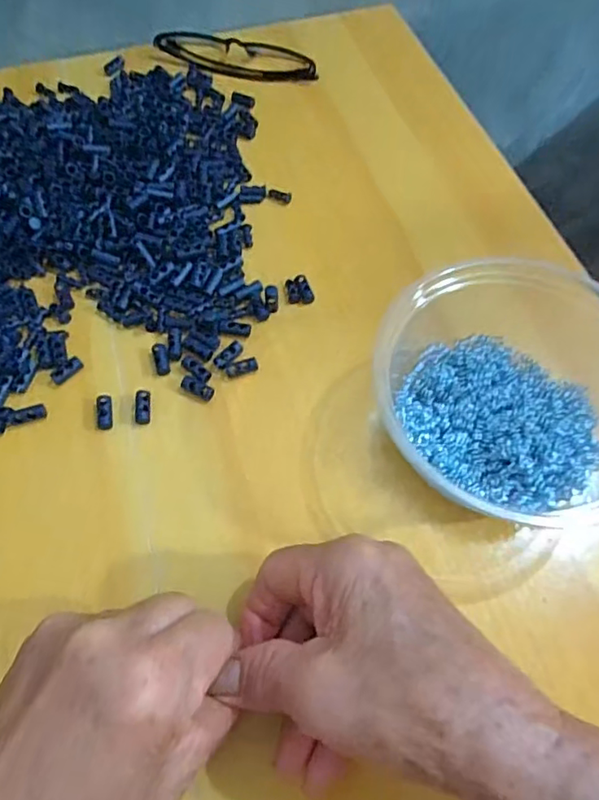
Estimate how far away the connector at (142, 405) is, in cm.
30.0
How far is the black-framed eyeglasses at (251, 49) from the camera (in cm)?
44.9
